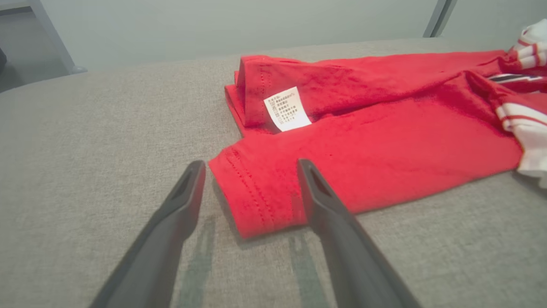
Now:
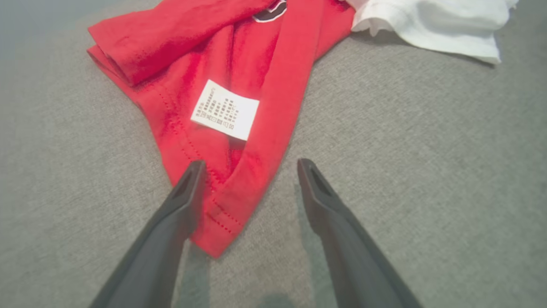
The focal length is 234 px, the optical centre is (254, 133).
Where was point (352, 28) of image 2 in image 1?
[520, 169]
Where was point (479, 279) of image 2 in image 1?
out of view
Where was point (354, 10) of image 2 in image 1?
[523, 148]
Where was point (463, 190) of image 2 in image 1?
out of view
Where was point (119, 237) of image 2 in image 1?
out of view
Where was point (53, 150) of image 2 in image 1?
hidden
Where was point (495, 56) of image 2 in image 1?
out of view
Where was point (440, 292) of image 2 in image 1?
out of view
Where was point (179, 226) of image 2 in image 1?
on the gripper
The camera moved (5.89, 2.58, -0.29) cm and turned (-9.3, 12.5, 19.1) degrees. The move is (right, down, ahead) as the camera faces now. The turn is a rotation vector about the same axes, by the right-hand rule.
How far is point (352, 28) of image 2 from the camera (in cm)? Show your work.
In image 1: (520, 169)
Lens distortion: too large to triangulate
Depth ~ 17.2 cm
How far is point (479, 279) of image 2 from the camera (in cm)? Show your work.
In image 1: out of view, so can't triangulate
Depth ~ 10.1 cm
